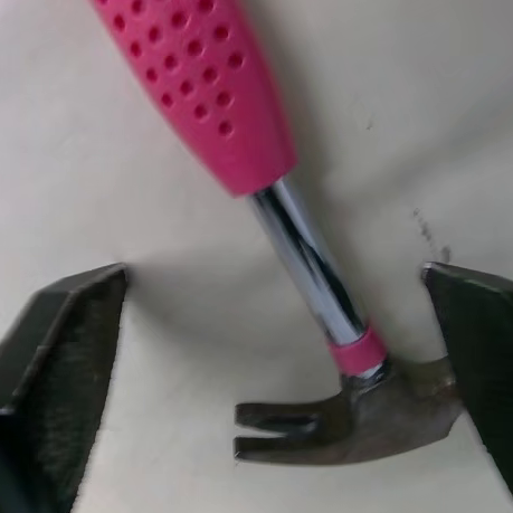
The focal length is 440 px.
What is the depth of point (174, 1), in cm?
7.2
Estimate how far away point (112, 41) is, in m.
0.080
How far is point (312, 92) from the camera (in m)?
0.084
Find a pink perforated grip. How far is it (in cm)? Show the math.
Position in the image: (183, 35)
Endpoints: (153, 99), (252, 36)
Span in pixels = √((252 − 153)² + (99 − 36)²) = 117 px
Physical span ≈ 2.0 cm
Depth = focal length × physical span ÷ span in pixels = 440 × 2.0 ÷ 117 = 7.5 cm
